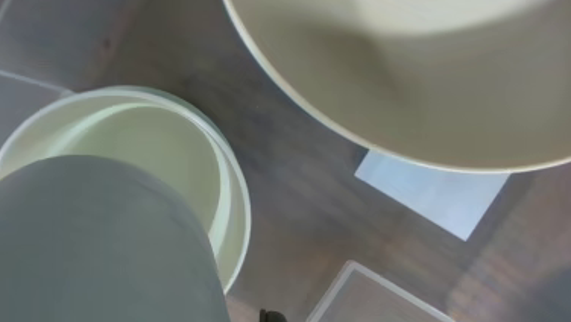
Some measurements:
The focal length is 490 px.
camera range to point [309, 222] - 0.265m
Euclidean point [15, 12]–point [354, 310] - 0.236m
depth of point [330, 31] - 0.212m
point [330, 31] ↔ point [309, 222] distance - 0.103m
